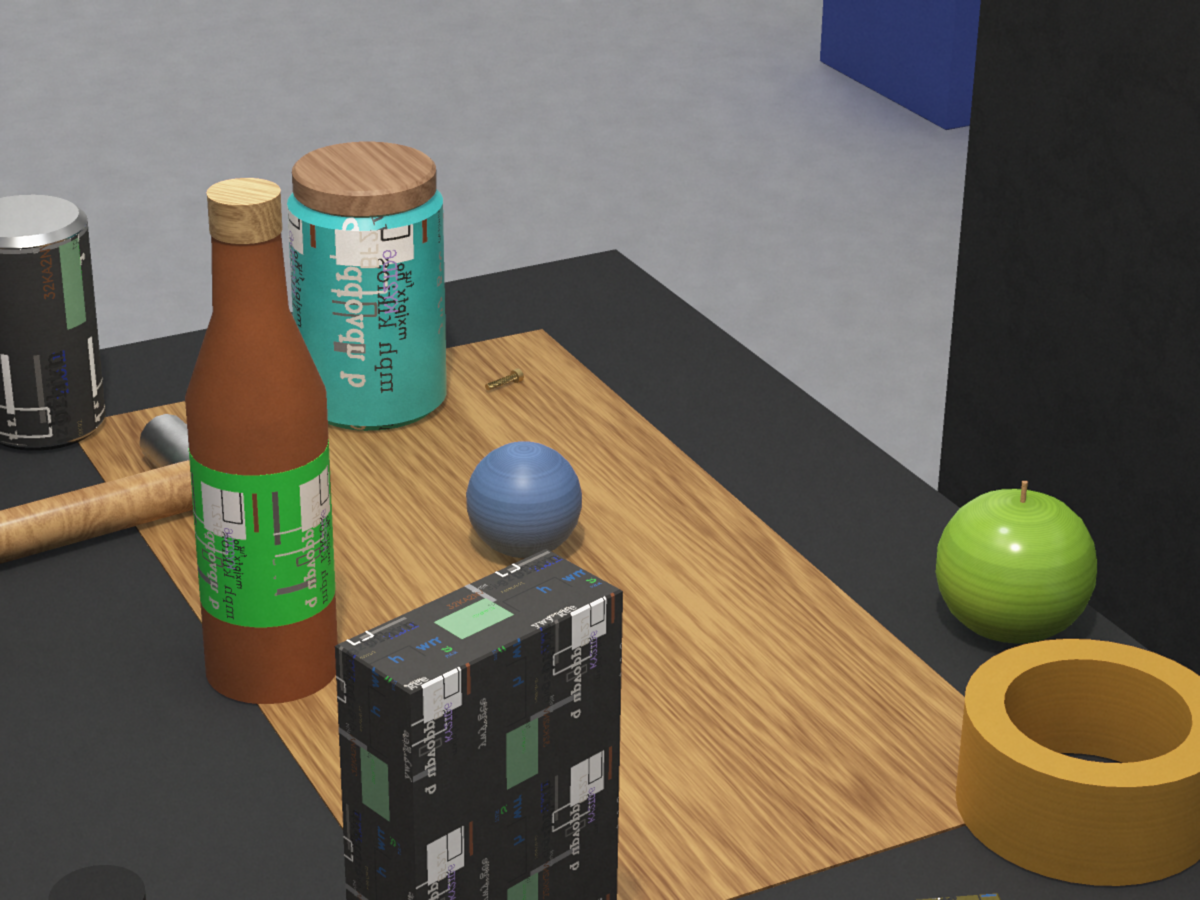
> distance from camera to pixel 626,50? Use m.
4.66 m.
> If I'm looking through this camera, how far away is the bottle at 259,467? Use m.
1.02 m.
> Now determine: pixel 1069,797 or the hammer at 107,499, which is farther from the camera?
The hammer at 107,499.
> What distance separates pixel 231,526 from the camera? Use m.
1.03 m.
